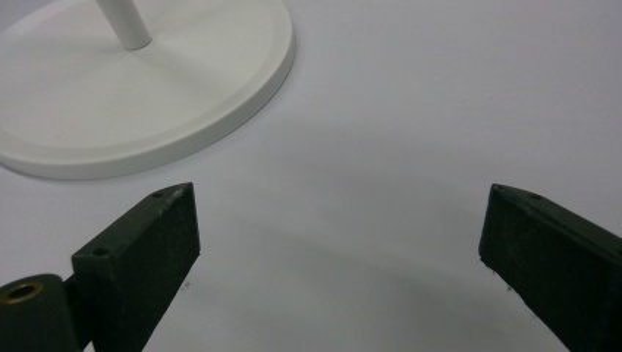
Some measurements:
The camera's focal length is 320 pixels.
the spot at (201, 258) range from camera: 5.0 inches.
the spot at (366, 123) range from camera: 6.5 inches.
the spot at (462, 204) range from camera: 5.3 inches.
